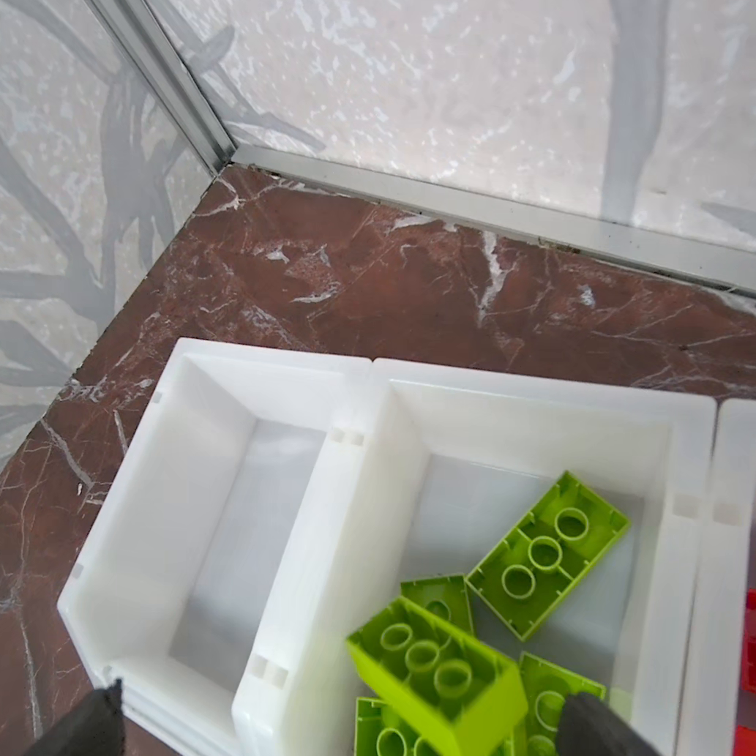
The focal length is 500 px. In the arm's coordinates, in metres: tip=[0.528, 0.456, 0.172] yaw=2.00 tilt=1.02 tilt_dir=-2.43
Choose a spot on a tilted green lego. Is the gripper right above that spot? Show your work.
Tilted green lego: pixel (436, 687)
Where the gripper would land: (433, 712)
Gap right in the picture ≈ 0.002 m
Gap up in the picture ≈ 0.007 m
Picture right, in the arm's axes = (cos(yaw), sin(yaw)) = (cos(2.00), sin(2.00)) = (-0.416, 0.909)
Picture up, in the arm's axes = (-sin(yaw), cos(yaw)) = (-0.909, -0.416)
Move = gap right × picture right + gap up × picture up = 0.002 × (-0.416, 0.909) + 0.007 × (-0.909, -0.416) = (-0.007, -0.001) m
Goal = tip + move = (0.528, 0.456) + (-0.007, -0.001) = (0.521, 0.455) m
Distance to move = √((-0.007)² + (-0.001)²) = 0.007 m
Lined up (within 0.02 m)? 0.007 < 0.02, so yes
